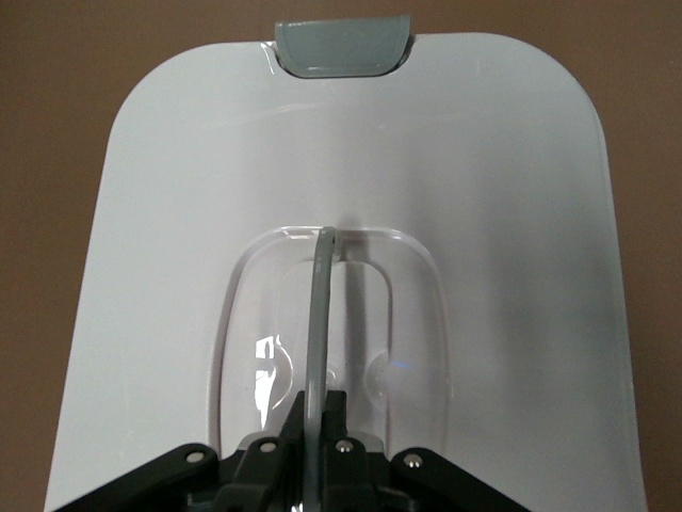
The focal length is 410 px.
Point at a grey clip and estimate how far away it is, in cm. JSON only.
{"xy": [366, 47], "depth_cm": 24.4}
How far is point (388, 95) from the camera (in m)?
0.241
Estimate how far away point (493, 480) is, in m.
0.188
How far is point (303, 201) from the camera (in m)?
0.230
